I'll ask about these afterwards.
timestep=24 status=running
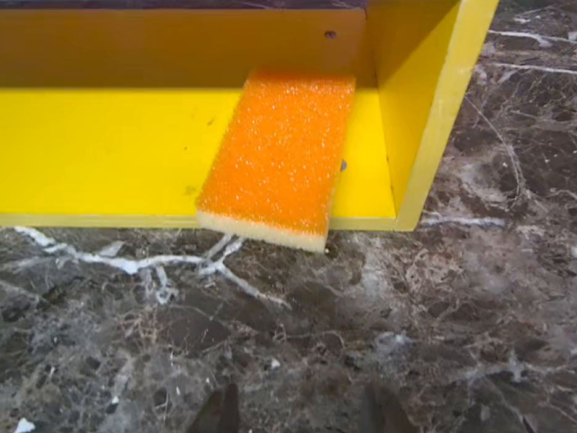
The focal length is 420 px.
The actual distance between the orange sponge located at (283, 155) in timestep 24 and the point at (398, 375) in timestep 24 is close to 12 centimetres.
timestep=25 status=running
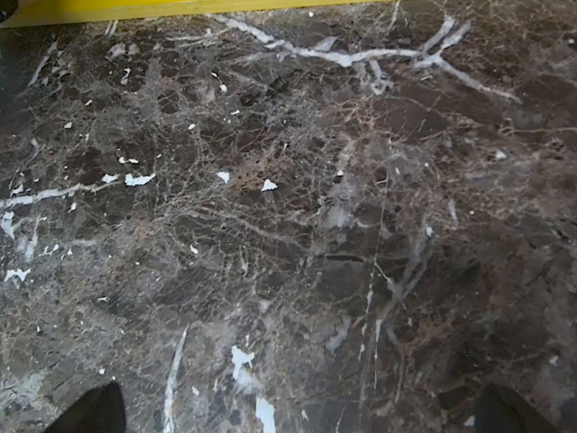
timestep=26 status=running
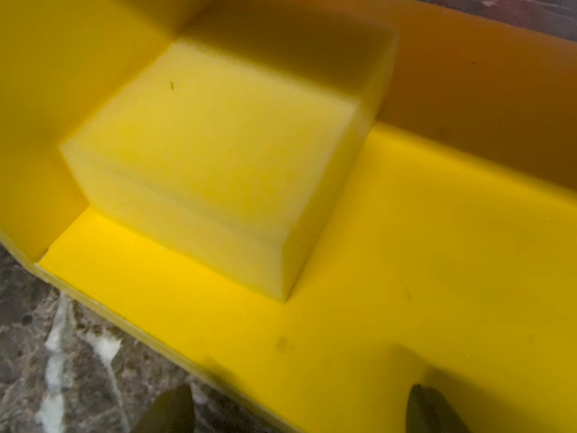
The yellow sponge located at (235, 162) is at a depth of 11 centimetres.
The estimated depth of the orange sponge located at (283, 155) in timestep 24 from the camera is 23 centimetres.
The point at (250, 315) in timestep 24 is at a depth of 22 centimetres.
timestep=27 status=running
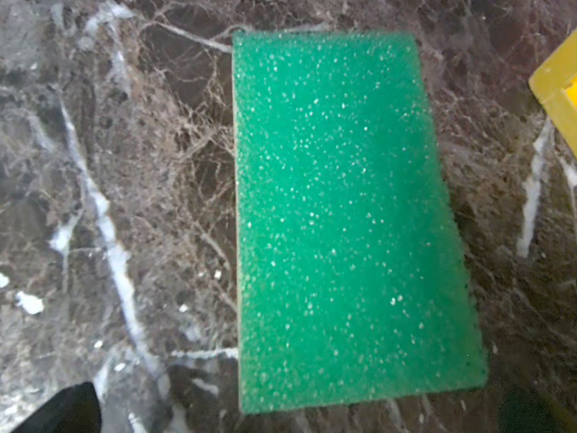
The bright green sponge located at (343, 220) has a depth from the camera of 15 centimetres.
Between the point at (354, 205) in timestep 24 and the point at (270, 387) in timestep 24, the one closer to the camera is the point at (270, 387) in timestep 24.
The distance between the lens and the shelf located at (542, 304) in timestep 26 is 12 centimetres.
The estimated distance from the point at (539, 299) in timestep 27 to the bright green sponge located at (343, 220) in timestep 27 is 7 centimetres.
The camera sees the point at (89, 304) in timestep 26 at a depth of 13 centimetres.
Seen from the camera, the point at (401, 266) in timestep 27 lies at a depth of 14 centimetres.
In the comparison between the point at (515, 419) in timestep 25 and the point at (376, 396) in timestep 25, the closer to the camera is the point at (515, 419) in timestep 25.
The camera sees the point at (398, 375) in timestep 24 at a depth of 20 centimetres.
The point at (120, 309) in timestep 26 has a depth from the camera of 12 centimetres.
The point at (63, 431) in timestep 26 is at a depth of 12 centimetres.
